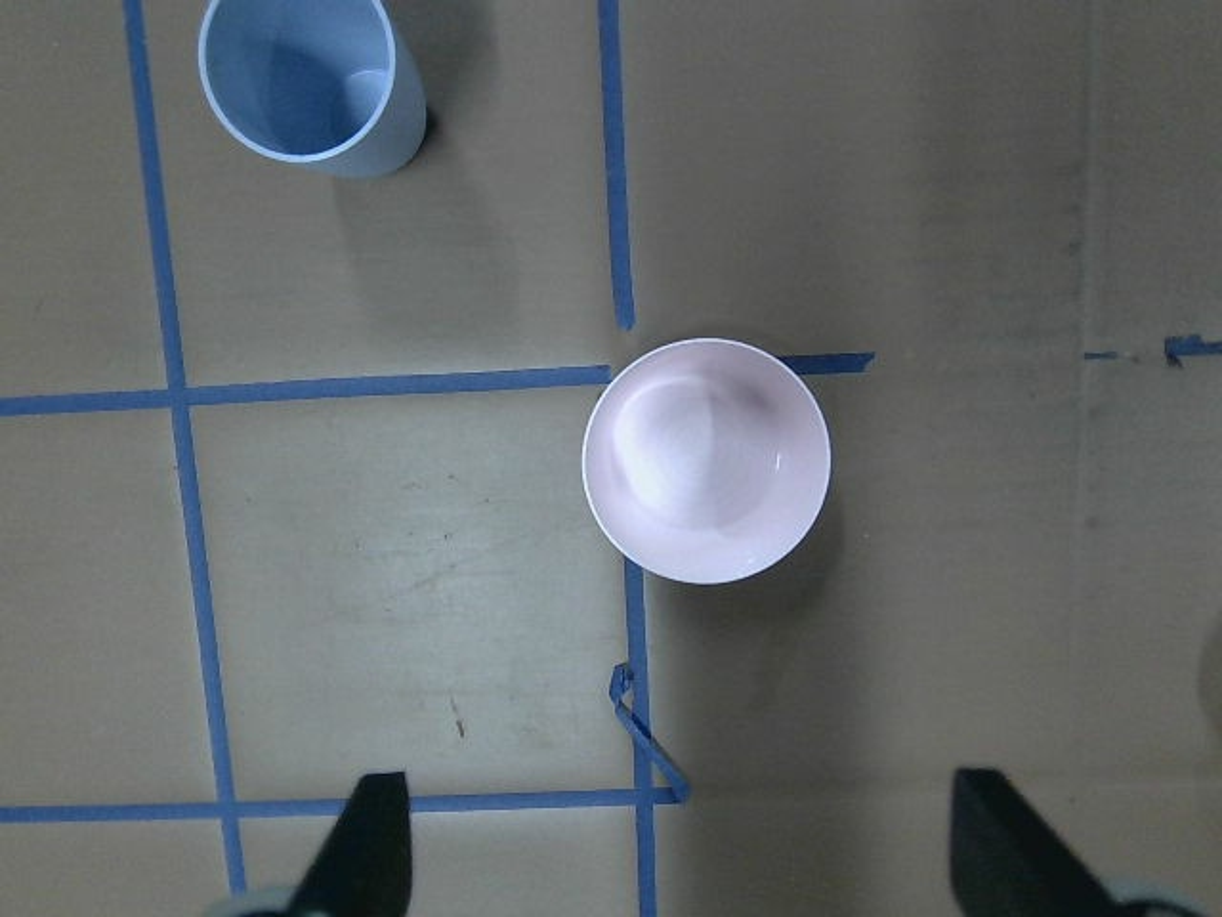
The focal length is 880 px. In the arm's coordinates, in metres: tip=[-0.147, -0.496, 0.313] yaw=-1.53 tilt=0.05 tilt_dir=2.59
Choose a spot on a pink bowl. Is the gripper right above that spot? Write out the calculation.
Pink bowl: at (707, 459)
Where the gripper would land: (656, 482)
Gap right in the image ≈ 0.027 m
Gap up in the image ≈ 0.012 m
Image right, in the arm's axes = (cos(yaw), sin(yaw)) = (cos(-1.53), sin(-1.53)) = (0.041, -0.999)
Image up, in the arm's axes = (-sin(yaw), cos(yaw)) = (0.999, 0.041)
Move = gap right × image right + gap up × image up = 0.027 × (0.041, -0.999) + 0.012 × (0.999, 0.041) = (0.013, -0.026) m
New position = tip + move = (-0.147, -0.496) + (0.013, -0.026) = (-0.134, -0.522) m
Length of the move = √(0.013² + (-0.026)²) = 0.029 m
Lined up (within 0.02 m)? 0.029 ≥ 0.02, so no
